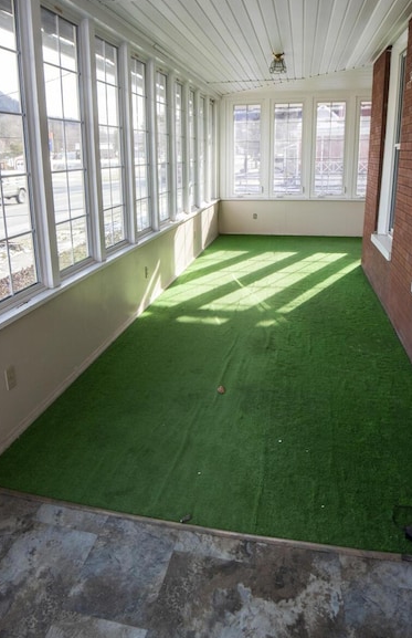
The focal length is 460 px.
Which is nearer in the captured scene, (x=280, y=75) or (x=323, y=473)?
(x=323, y=473)

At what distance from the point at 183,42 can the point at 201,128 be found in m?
3.18

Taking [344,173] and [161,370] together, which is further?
[344,173]

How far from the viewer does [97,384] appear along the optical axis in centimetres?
364

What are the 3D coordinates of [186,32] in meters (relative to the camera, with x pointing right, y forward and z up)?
(-0.20, 4.23, 2.82)

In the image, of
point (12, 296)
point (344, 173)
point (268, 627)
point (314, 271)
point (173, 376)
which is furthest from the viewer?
point (344, 173)

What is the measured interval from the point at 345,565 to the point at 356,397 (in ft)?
5.01

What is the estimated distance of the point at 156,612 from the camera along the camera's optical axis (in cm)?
189

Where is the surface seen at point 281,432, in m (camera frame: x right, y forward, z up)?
(0.47, 3.04, -0.71)

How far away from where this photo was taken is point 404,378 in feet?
12.1

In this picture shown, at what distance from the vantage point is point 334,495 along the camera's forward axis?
2499mm

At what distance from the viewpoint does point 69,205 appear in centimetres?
353

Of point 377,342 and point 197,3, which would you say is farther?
point 377,342

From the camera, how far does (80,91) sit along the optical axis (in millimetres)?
3530

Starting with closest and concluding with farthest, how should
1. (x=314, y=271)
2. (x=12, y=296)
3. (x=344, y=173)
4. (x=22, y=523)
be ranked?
1. (x=22, y=523)
2. (x=12, y=296)
3. (x=314, y=271)
4. (x=344, y=173)

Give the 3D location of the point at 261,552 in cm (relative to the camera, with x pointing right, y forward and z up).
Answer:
(24, 217, -102)

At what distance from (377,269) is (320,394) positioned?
274 cm

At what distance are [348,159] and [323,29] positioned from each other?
4.92m

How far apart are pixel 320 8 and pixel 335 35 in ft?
3.44

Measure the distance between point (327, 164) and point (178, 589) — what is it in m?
8.60

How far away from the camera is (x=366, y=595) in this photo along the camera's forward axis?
1.96 m

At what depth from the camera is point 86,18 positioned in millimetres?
3421

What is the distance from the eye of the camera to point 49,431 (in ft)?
9.96
